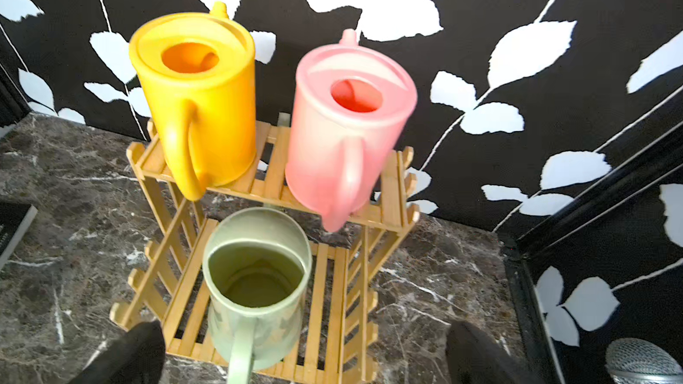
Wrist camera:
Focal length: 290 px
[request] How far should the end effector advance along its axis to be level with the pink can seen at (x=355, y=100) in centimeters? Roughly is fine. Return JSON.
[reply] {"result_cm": 17}
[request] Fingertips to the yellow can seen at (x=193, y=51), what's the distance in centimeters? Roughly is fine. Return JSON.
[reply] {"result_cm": 22}
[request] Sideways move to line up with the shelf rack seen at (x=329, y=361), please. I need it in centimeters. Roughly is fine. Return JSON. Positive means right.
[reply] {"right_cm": 4}
